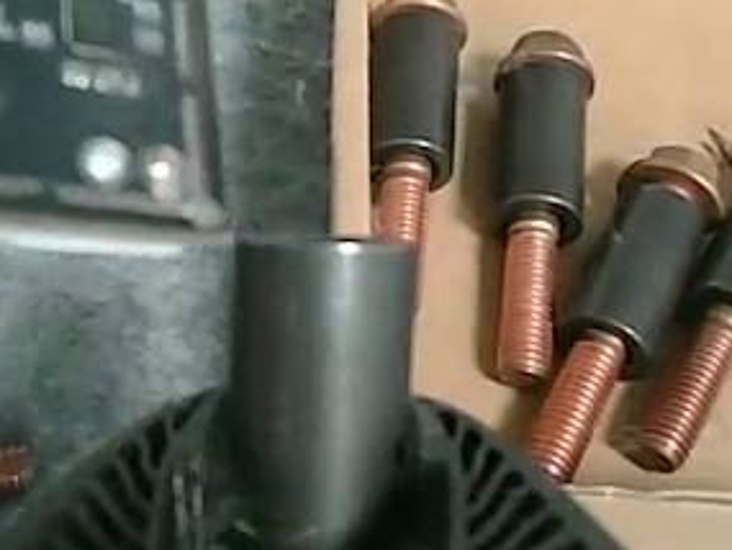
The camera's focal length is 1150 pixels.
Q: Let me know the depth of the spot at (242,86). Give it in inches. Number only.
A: 9.3
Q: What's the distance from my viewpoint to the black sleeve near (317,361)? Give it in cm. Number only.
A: 11.5
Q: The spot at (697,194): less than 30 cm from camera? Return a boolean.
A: True
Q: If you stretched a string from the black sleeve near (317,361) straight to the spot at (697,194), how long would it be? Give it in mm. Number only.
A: 122
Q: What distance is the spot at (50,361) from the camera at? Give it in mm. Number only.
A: 197
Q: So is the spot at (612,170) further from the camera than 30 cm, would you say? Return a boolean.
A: False
